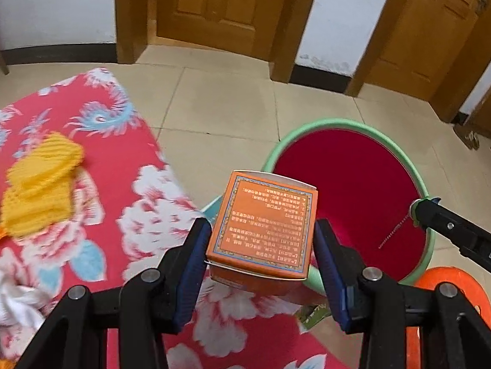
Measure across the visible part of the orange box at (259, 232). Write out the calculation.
Actual span ≈ 4.2 cm
Edge pixels: (216, 222), (311, 244)
Apparent span = √((311 - 216)² + (244 - 222)²) = 98 px
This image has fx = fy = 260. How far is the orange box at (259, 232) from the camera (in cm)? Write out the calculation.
Depth = focal length · actual span / apparent span = 260 · 4.2 / 98 = 11.1 cm
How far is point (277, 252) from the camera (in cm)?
10.4
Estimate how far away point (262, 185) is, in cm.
12.2
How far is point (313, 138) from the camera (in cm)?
36.2
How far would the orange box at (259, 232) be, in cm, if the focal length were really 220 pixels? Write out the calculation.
Depth = focal length · actual span / apparent span = 220 · 4.2 / 98 = 9.4 cm
